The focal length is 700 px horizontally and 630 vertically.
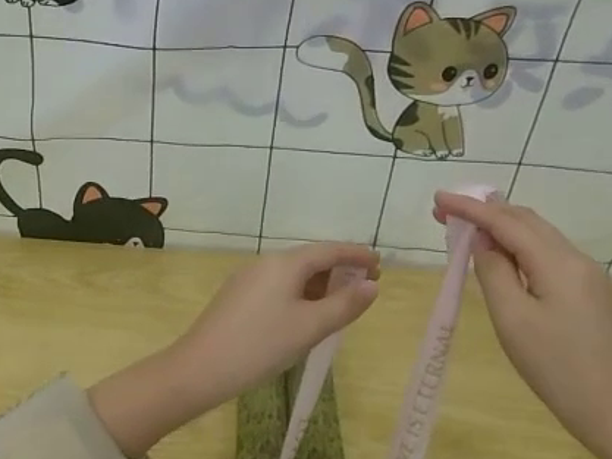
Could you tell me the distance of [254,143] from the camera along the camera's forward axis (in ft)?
2.258

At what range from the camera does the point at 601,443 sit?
343 millimetres

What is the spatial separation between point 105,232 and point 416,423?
1.415ft

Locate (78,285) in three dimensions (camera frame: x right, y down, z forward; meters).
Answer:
(-0.230, 0.066, 0.696)

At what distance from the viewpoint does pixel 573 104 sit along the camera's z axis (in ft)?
2.265

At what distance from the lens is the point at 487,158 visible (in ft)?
2.362

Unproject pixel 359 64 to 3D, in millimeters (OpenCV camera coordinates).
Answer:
(49, -167, 644)

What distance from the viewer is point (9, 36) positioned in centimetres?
58.3

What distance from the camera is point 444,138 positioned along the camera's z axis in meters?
0.702

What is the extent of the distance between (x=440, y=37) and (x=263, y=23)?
15.8 cm

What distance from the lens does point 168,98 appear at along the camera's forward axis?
64.6 centimetres

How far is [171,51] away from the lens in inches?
24.03

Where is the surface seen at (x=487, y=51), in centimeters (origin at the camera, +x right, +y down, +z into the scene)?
(15.9, -17.7, 64.7)

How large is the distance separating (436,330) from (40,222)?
0.478 metres

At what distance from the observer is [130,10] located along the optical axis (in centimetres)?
57.7
